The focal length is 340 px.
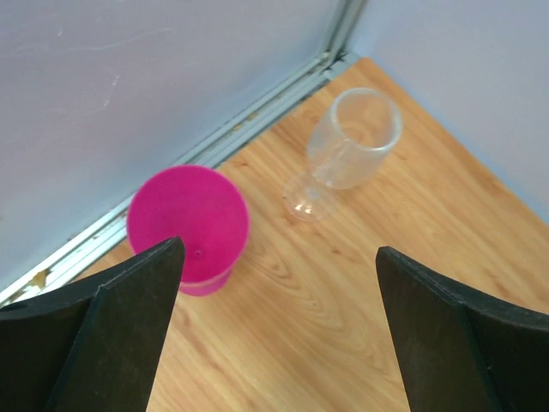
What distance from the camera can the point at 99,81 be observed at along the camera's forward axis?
261mm

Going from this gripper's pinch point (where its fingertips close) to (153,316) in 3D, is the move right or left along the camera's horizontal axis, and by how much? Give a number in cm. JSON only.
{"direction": "left", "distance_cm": 4.4}

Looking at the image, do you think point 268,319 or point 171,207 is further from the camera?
point 268,319

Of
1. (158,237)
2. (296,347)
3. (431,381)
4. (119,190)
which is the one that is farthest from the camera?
(119,190)

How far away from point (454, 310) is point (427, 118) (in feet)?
1.600

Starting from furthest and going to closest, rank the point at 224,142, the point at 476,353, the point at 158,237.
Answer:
the point at 224,142, the point at 158,237, the point at 476,353

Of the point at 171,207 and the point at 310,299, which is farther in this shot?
the point at 310,299

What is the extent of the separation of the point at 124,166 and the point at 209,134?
12.5 cm

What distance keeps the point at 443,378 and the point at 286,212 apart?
336 millimetres

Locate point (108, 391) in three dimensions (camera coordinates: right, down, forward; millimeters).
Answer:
(-46, 49, 89)

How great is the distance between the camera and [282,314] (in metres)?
0.380

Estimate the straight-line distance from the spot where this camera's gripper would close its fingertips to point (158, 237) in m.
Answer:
0.123

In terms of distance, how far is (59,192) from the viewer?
0.324 metres

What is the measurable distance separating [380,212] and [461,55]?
0.225 m

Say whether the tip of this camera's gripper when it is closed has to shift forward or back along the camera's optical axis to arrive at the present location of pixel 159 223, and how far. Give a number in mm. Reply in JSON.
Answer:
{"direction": "forward", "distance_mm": 92}

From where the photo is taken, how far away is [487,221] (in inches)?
18.38

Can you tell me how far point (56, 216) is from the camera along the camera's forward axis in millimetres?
347

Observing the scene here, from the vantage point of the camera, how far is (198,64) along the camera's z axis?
338mm

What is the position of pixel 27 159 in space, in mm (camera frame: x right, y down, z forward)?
(-203, -40, 265)

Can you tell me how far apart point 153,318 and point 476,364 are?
0.323 ft

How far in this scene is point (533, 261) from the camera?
45.9 centimetres

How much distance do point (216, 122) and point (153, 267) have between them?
1.219 ft

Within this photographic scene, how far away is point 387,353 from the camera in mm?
386

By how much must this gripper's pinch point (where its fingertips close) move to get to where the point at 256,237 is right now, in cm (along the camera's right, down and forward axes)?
(-2.8, 1.5, 25.3)

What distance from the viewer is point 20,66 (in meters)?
0.207

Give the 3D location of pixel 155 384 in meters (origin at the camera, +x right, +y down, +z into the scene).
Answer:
(-0.126, 0.178, 0.337)

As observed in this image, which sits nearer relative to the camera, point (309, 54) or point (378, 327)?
point (378, 327)
